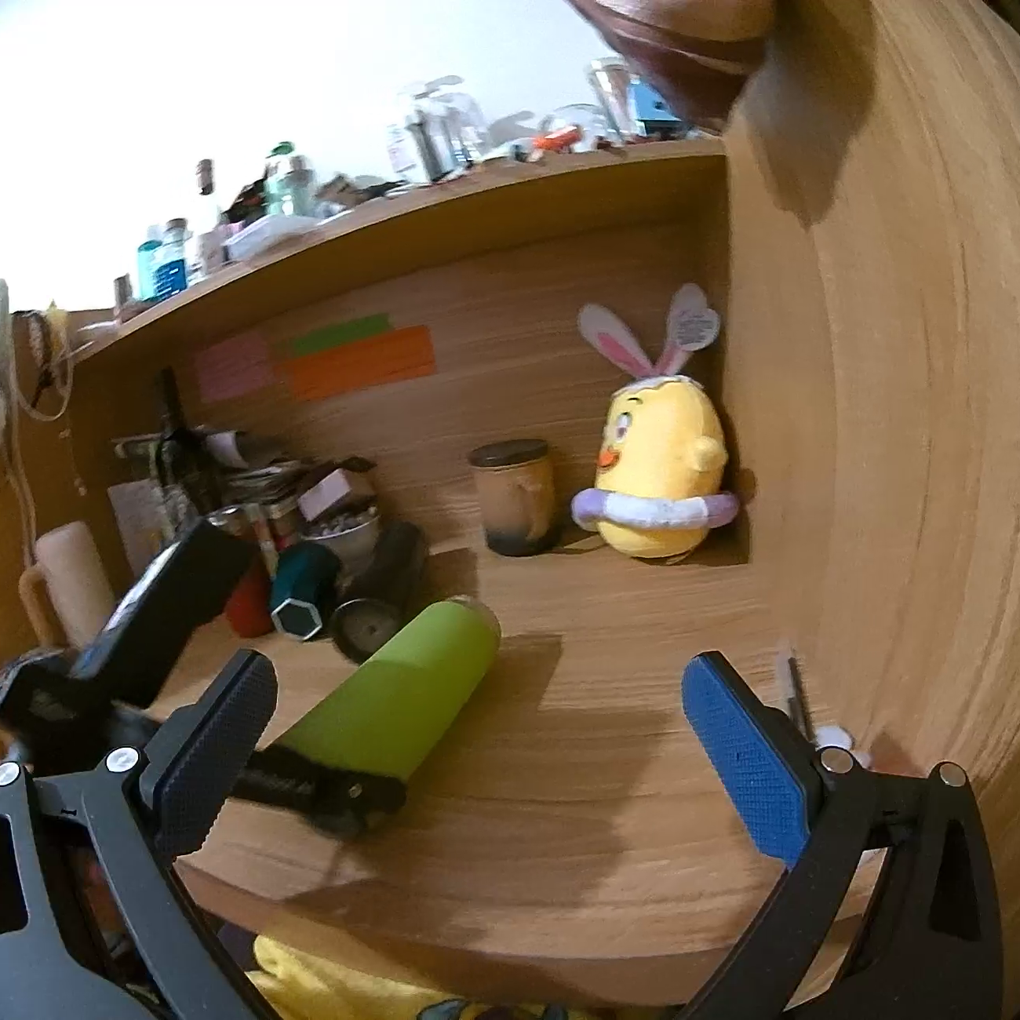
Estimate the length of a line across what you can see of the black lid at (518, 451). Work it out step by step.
Real size ~ 8.9 cm
Endpoints: (468, 459), (548, 447)
Size in pixels = sqrt((548 - 468)**2 + (459 - 447)**2) = 81 px
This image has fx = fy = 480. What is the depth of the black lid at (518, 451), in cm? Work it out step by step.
Depth = focal length * real size / size in pixels = 480 * 8.9 / 81 = 52.7 cm
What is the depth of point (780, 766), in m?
0.06
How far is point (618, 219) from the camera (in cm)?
42.1
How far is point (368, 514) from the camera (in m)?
0.59
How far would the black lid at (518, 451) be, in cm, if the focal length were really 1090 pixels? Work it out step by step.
Depth = focal length * real size / size in pixels = 1090 * 8.9 / 81 = 119.8 cm
